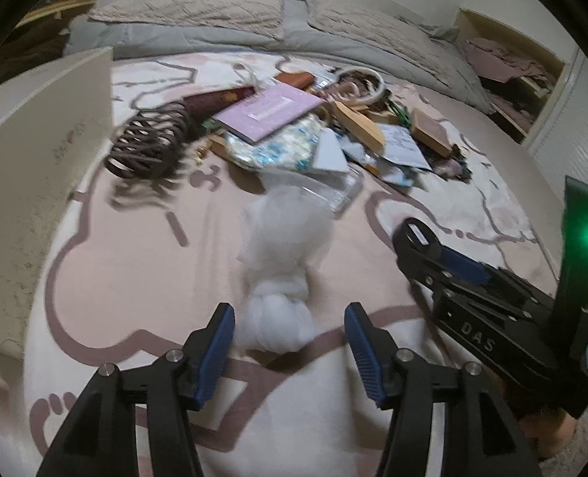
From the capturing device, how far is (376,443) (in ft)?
0.305

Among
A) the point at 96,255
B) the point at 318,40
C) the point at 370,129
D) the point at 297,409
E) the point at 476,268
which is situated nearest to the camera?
the point at 297,409

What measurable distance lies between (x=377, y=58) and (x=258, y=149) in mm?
865

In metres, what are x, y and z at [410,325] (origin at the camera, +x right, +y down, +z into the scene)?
(0.078, 0.057, 0.142)

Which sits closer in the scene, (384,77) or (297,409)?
(297,409)

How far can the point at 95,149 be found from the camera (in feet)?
0.626

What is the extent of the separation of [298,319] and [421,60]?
3.715 feet

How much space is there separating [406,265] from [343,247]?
0.049m

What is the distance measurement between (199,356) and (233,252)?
8.7cm

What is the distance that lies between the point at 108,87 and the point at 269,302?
309 mm

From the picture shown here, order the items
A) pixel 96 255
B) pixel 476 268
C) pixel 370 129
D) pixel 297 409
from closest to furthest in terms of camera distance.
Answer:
pixel 297 409 → pixel 96 255 → pixel 476 268 → pixel 370 129

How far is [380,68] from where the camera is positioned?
720mm

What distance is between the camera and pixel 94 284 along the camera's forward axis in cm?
11.5

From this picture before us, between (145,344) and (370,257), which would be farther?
(370,257)

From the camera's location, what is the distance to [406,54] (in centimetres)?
70.4

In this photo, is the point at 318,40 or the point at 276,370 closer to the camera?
the point at 276,370

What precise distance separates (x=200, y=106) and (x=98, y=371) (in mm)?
250

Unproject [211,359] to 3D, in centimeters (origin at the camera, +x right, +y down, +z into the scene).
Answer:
(-3.0, 4.3, 7.7)

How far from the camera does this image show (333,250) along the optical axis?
0.171m

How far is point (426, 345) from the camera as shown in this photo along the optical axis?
0.134 metres

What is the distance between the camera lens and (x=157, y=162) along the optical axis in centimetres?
15.0

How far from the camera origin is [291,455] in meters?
0.086

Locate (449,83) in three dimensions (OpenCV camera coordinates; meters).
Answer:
(0.718, -0.719, 0.778)
